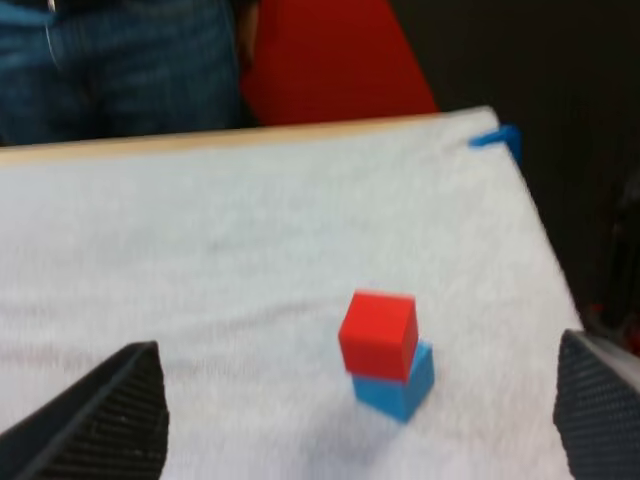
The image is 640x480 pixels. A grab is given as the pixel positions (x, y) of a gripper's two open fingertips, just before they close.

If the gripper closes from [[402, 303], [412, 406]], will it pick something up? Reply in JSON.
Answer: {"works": true}

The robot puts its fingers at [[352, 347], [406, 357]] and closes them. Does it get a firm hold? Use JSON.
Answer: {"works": false, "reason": "too_narrow"}

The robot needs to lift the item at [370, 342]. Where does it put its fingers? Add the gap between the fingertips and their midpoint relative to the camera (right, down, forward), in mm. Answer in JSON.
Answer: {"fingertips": [[323, 341], [438, 363]], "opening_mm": 74, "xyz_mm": [33, 65, 386]}

